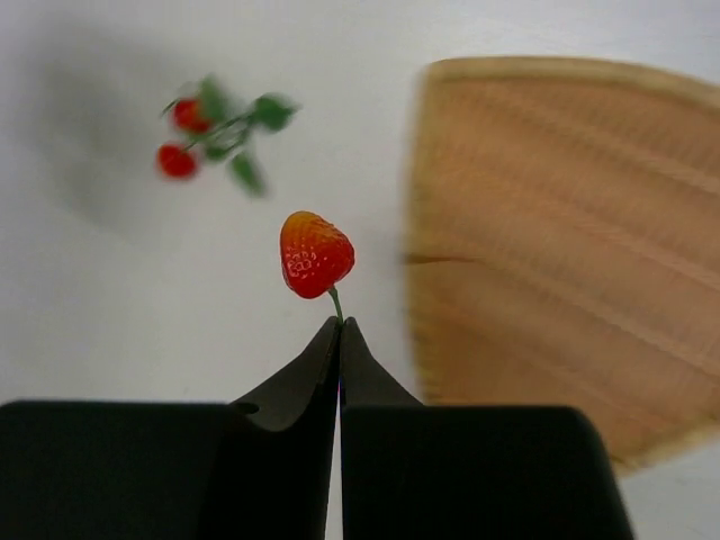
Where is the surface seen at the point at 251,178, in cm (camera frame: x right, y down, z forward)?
(-7.2, -6.5, 29.2)

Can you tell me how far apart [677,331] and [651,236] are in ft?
0.161

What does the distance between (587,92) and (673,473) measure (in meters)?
0.212

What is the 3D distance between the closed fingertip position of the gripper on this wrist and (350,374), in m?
0.054

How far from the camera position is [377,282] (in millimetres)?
279

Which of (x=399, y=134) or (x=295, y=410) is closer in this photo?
(x=295, y=410)

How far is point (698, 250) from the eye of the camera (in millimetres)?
207

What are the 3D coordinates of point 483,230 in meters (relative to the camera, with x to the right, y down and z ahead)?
(0.066, -0.025, 0.237)

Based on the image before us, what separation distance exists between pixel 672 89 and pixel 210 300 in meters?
0.299

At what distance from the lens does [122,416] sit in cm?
3.3

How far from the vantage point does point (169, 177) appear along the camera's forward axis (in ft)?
1.031

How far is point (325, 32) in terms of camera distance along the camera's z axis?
254 millimetres

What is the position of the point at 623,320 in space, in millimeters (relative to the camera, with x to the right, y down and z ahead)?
(136, 22, 226)

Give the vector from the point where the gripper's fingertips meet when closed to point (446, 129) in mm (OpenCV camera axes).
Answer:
(49, -90, 70)

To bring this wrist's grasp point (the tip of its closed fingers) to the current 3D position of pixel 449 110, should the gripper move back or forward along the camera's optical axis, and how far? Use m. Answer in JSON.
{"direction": "forward", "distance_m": 0.065}

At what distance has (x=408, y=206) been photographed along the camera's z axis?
253 millimetres

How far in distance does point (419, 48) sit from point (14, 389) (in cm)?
49.3

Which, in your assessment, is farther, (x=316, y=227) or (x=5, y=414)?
(x=316, y=227)

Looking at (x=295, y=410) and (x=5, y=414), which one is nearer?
(x=5, y=414)

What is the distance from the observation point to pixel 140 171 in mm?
322

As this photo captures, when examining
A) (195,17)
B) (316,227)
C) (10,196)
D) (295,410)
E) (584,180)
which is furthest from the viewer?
(10,196)

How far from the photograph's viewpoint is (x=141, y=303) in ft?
1.155

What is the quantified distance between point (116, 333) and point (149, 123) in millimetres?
178

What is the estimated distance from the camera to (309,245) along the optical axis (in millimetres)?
118

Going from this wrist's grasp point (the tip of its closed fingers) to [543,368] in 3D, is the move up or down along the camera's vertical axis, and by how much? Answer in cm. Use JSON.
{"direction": "down", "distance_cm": 3.4}

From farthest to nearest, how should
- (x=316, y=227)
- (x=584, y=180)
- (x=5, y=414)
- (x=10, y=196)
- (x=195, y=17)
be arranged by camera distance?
(x=10, y=196) > (x=195, y=17) > (x=584, y=180) > (x=316, y=227) > (x=5, y=414)

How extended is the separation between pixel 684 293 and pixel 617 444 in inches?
3.27
